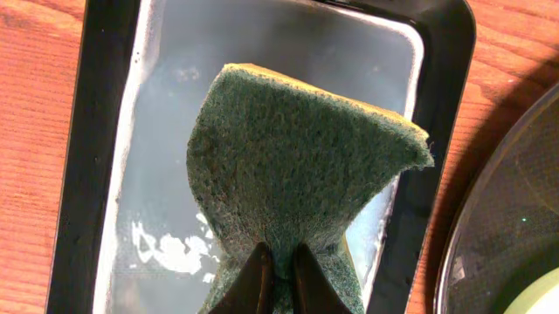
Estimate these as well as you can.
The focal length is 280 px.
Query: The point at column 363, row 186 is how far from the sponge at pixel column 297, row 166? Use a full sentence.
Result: The actual distance between the sponge at pixel column 297, row 166 and the point at column 363, row 186 is close to 2 cm.
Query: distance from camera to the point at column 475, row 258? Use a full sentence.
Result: The distance between the camera and the point at column 475, row 258 comes out to 20 cm.
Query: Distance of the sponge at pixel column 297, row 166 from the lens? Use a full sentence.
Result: By my estimate, the sponge at pixel column 297, row 166 is 9 cm from the camera.
